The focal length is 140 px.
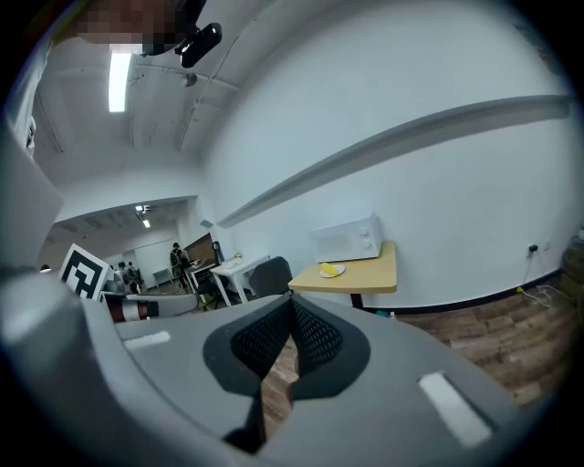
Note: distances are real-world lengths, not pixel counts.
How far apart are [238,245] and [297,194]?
1570 mm

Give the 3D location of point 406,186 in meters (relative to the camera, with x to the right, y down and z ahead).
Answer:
(0.800, -0.298, 0.770)

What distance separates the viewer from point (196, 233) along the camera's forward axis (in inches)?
143.81

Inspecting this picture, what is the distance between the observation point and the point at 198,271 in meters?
2.55

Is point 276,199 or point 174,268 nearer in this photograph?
point 276,199

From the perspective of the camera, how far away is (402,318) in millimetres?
906

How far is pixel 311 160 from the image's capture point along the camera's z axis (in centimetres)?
101.4

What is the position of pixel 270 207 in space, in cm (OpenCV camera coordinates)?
(-25.3, -26.6, 165.0)

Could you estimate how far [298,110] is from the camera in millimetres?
954

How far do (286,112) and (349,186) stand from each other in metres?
0.88

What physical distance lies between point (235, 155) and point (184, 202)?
3674 mm

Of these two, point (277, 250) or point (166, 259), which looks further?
point (166, 259)

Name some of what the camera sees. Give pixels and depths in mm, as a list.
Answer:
- corn cob (328, 269): 785 mm

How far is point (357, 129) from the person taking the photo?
0.75 m

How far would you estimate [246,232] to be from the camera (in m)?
2.11

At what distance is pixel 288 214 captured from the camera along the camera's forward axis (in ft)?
4.91

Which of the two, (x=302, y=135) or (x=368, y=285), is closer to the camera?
(x=368, y=285)

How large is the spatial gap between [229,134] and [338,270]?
213.2 centimetres
